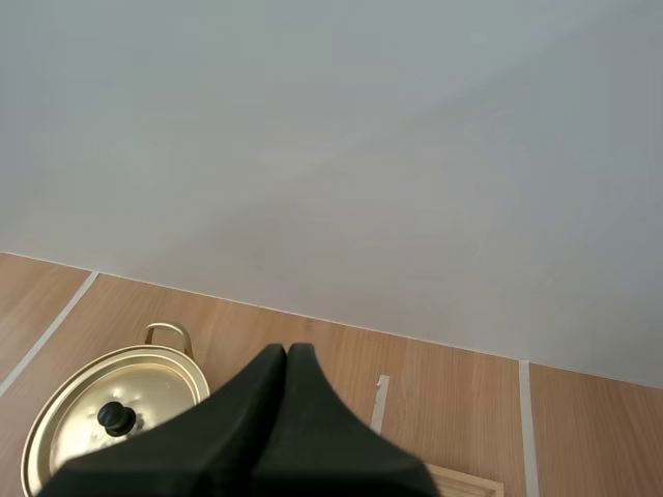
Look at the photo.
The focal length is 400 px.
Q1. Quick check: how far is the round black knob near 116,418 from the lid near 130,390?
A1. approx. 4.8 cm

